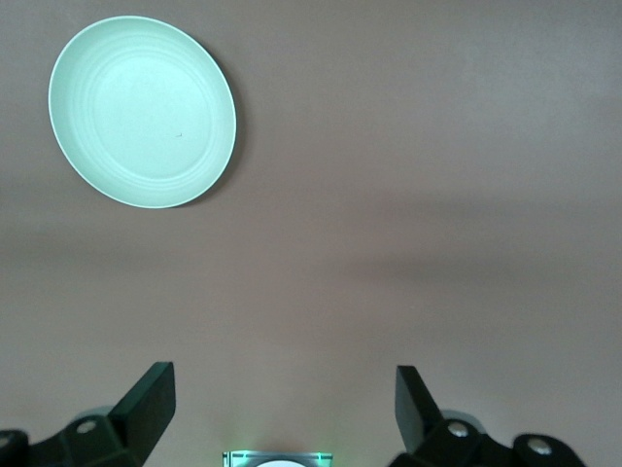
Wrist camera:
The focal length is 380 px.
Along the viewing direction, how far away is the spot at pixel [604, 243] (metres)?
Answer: 0.549 metres.
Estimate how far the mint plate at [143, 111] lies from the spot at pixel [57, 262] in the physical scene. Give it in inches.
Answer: 10.1 inches.
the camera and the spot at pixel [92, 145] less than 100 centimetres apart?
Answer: Yes.
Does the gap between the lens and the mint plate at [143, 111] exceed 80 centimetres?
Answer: No.
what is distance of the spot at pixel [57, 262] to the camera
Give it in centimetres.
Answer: 54.0 centimetres.
